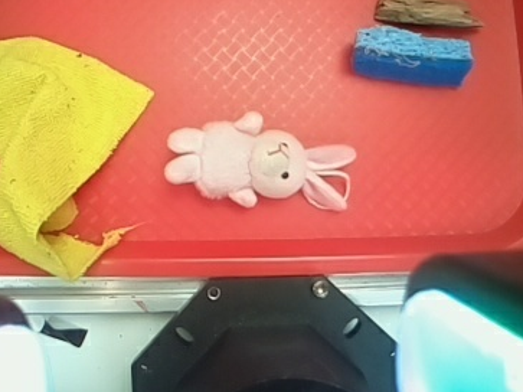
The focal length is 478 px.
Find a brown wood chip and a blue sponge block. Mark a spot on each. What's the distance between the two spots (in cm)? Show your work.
Brown wood chip: pixel (425, 6), depth ≈ 28.7 cm
Blue sponge block: pixel (411, 56), depth ≈ 27.4 cm
Gap across the image ≈ 3.6 cm
Depth gap = 28.7 - 27.4 = 1.3 cm
Distance = √(gap across the image² + depth gap²) = √(3.6² + 1.3²) = 3.8 cm
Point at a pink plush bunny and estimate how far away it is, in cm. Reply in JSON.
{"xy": [255, 161], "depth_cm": 26.6}
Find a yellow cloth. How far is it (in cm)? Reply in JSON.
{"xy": [29, 128], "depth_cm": 26.3}
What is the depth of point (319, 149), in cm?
27.9
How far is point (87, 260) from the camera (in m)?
0.262
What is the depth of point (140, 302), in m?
0.278
